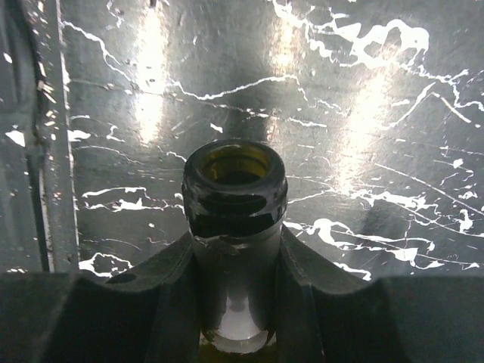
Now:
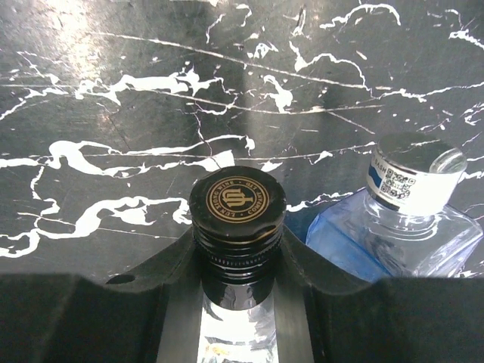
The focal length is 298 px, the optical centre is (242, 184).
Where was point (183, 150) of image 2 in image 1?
[389, 241]
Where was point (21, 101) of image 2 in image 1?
[321, 192]
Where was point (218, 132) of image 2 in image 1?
[417, 235]
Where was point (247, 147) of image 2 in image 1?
[428, 248]
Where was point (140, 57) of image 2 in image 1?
[400, 184]
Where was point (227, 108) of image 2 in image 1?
[430, 222]
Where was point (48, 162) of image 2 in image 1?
[307, 229]
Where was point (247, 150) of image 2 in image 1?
[427, 251]
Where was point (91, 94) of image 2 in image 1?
[361, 197]
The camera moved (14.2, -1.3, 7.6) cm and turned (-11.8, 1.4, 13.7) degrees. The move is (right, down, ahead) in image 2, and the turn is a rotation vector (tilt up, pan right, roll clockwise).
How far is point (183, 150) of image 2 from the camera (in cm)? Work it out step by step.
In image 1: (389, 241)
Lens distortion: small
With the camera's turn undone = (389, 241) rotated by (11.8, -1.4, -13.7) degrees = (381, 144)
Parallax in x = 381 - 183 = 198 px
Pixels from centre = 381 - 242 = 139 px
Depth = (focal length * move right - pixels from centre * move ahead) / parallax = (298 * 14.2 - 139 * 7.6) / 198 = (4231.6 - 1056.4) / 198 = 3175.2 / 198 = 16.0 cm
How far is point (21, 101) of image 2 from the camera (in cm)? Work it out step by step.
In image 1: (321, 192)
Lens distortion: small
With the camera's turn undone = (321, 192) rotated by (11.8, -1.4, -13.7) degrees = (307, 112)
Parallax in x = 307 - 21 = 286 px
Pixels from centre = 307 - 242 = 65 px
Depth = (focal length * move right - pixels from centre * move ahead) / parallax = (298 * 14.2 - 65 * 7.6) / 286 = (4231.6 - 494) / 286 = 3737.6 / 286 = 13.1 cm
